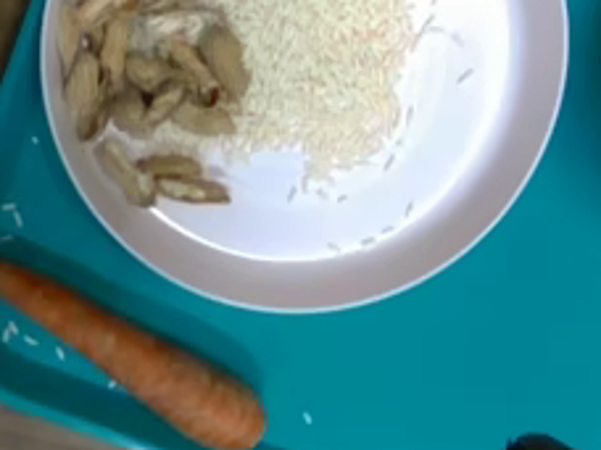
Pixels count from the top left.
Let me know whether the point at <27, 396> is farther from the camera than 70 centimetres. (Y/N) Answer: N
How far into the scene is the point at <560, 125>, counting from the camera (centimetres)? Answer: about 35.2 centimetres
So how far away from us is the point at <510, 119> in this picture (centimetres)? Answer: about 33.7 centimetres
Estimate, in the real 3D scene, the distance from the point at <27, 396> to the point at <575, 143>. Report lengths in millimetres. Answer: about 233 millimetres
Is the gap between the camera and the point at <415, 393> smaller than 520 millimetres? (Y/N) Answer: Y
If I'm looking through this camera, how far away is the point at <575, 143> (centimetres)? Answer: about 35.5 centimetres
